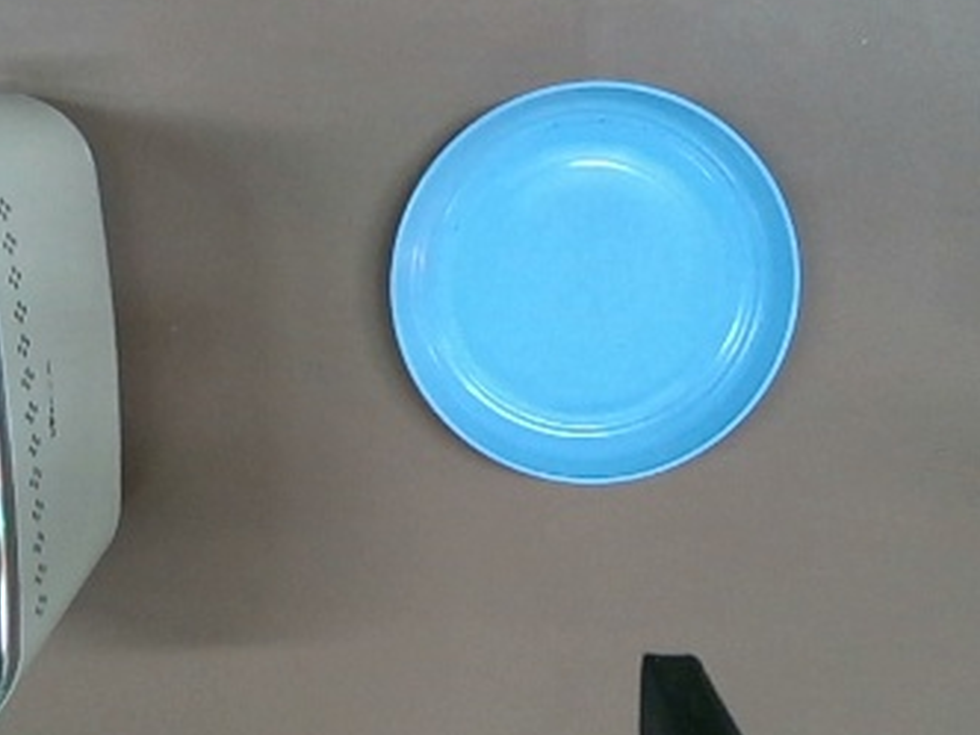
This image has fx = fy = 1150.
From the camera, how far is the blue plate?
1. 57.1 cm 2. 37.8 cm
1
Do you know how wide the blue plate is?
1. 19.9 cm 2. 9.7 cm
1
